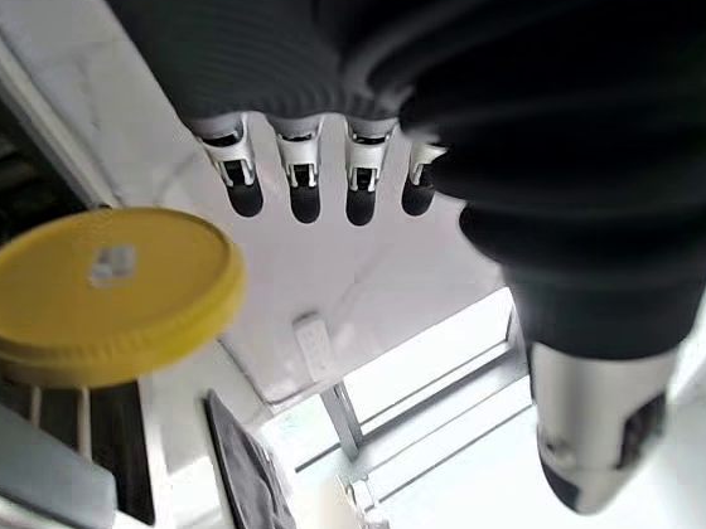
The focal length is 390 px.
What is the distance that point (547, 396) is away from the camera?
7.3 centimetres

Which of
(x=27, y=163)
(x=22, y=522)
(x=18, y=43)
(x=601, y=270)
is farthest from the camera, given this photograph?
(x=18, y=43)

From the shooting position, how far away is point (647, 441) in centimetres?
7.0

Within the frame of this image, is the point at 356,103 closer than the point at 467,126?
No

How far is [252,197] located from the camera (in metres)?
0.18

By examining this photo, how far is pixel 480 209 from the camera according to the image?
0.206 feet

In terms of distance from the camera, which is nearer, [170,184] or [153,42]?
[153,42]

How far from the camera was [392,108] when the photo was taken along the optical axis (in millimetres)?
69

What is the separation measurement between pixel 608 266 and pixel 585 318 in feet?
0.03

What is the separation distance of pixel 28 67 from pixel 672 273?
1.975ft

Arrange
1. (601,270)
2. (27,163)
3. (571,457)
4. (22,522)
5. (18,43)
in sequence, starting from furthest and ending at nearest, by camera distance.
(18,43), (27,163), (22,522), (571,457), (601,270)

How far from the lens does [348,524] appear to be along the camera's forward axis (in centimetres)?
81.5

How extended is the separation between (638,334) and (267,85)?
79mm

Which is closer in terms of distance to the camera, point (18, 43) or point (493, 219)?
point (493, 219)

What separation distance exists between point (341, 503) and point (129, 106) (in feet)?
2.73

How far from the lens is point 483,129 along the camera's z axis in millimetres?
56

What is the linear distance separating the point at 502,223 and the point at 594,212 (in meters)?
0.01

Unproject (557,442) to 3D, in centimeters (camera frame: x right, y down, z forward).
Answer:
(4.1, 3.6, 7.7)

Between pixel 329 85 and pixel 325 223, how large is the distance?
2.137ft

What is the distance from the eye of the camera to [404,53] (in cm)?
5.6

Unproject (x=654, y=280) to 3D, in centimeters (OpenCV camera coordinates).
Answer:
(4.1, 0.2, 5.3)

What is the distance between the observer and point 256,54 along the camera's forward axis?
0.237ft

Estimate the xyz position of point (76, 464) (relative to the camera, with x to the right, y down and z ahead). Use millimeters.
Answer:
(-111, 81, 158)
